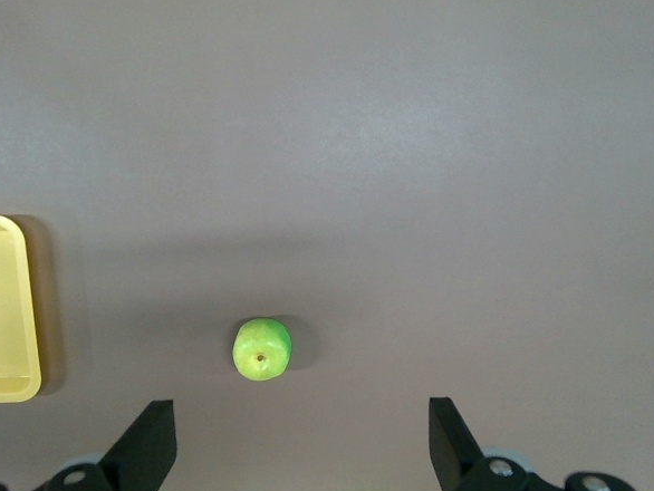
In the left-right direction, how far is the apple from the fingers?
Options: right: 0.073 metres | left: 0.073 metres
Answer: left: 0.073 metres
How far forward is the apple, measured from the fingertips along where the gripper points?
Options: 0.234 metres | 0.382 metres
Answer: 0.382 metres
